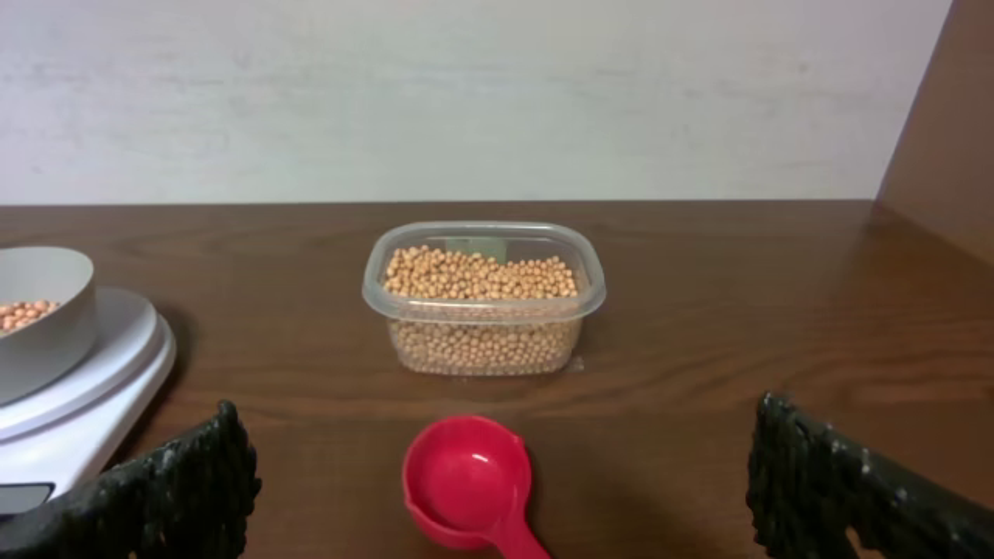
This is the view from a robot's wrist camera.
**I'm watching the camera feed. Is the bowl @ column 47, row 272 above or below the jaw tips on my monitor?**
Above.

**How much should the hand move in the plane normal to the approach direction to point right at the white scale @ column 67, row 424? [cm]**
23.9 centimeters to the left, 12.1 centimeters down.

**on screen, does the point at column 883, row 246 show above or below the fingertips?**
Above.

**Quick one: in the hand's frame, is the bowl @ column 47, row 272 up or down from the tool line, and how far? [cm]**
6.3 centimeters down.

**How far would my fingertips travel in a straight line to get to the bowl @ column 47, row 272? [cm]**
37.9 centimeters.

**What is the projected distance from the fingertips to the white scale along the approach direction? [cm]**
14.7 centimeters.

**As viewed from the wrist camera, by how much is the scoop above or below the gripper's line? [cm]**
13.4 centimeters down.

